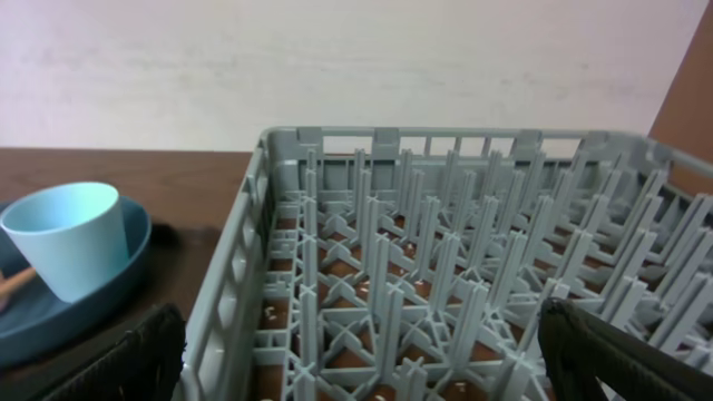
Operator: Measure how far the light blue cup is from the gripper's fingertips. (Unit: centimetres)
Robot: About 27.6 centimetres from the light blue cup.
